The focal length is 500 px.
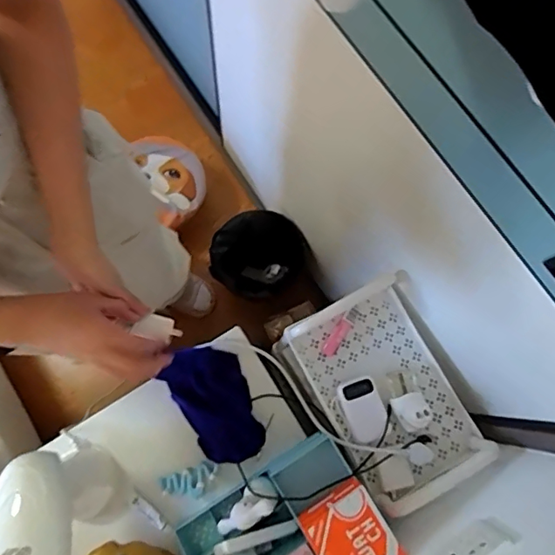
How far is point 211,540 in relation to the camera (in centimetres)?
84.1

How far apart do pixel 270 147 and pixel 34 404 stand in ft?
2.87

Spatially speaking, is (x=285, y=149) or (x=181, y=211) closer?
(x=285, y=149)

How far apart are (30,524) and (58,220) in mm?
374

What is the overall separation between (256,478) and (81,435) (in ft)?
1.01

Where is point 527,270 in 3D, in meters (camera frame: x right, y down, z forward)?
(0.266, -0.009, 0.547)

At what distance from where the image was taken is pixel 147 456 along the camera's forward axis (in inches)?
36.21

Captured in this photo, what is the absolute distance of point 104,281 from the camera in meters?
0.51

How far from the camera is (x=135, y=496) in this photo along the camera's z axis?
33.11 inches

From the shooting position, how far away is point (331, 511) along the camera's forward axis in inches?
27.18

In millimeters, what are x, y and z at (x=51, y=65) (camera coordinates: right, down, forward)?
(-203, -190, 433)

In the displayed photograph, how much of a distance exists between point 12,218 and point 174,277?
0.47m

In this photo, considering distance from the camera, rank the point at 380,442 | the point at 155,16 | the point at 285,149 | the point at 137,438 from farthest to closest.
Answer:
the point at 155,16
the point at 285,149
the point at 137,438
the point at 380,442

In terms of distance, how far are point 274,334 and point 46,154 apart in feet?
2.85

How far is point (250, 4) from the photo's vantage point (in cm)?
89.2

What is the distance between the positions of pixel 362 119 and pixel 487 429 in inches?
21.29

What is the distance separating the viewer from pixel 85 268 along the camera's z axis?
1.671 feet

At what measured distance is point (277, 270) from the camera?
4.432 feet

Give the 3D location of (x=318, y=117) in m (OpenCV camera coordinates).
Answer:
(0.080, -0.310, 0.961)

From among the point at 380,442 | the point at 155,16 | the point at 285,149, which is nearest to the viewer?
the point at 380,442

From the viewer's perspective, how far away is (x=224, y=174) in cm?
147.1

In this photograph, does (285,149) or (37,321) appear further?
(285,149)
